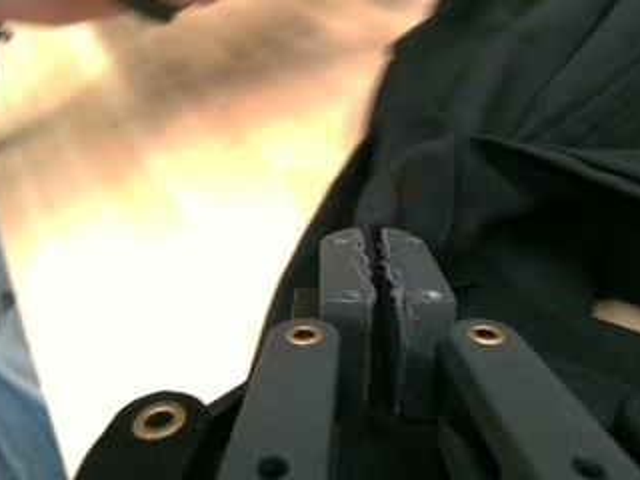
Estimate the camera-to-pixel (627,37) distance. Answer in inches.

5.9 inches

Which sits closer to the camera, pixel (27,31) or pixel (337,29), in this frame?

Pixel (337,29)

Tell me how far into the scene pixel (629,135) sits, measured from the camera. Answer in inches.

5.8 inches

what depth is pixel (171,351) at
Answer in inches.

6.4 inches

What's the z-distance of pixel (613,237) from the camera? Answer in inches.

4.7 inches

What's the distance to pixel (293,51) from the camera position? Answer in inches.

8.8 inches

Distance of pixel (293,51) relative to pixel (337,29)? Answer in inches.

1.0 inches

